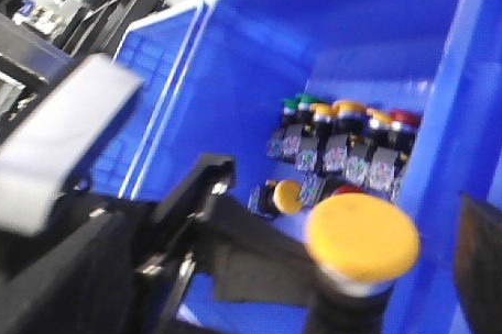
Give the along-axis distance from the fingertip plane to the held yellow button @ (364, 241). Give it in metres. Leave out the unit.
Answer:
0.031
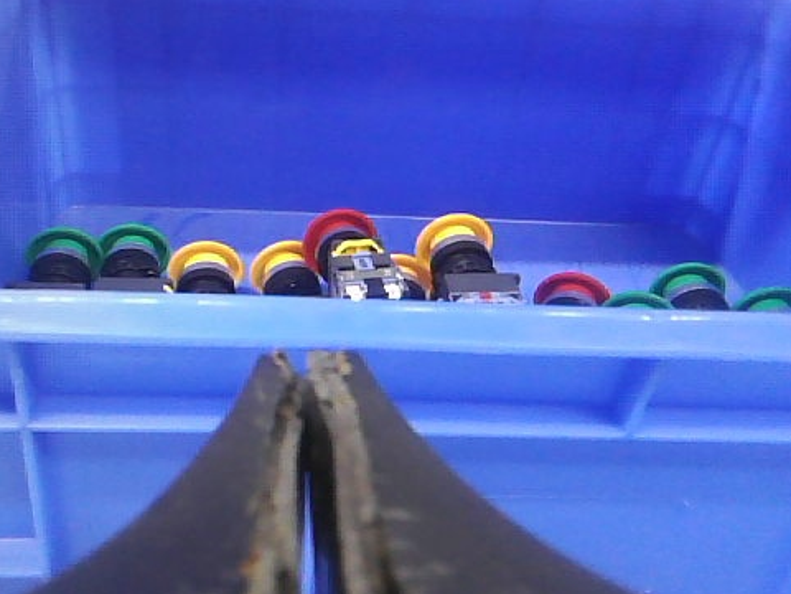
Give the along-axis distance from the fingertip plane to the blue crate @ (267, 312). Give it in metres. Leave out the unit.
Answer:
0.051
